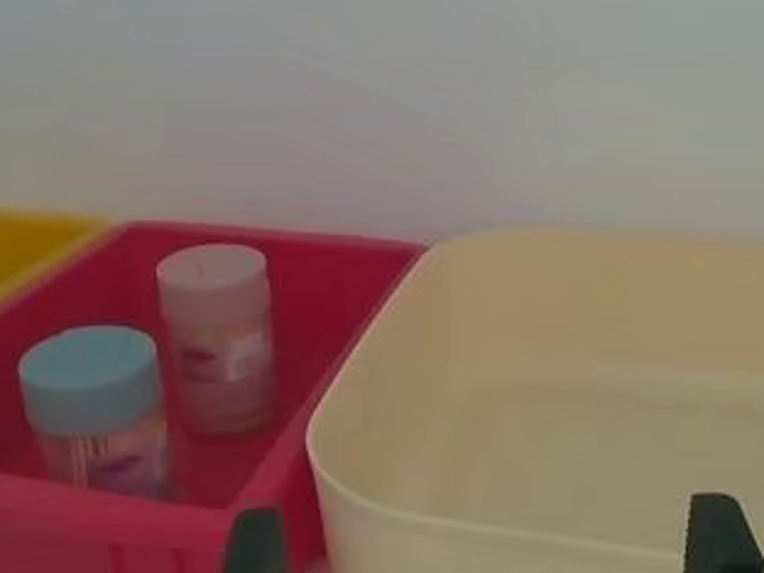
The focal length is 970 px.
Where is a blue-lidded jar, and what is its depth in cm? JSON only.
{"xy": [94, 375], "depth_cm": 35.0}
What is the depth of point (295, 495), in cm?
33.4
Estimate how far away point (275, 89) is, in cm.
54.0
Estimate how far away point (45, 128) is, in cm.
58.8
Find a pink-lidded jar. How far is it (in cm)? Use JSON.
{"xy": [214, 290], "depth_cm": 42.3}
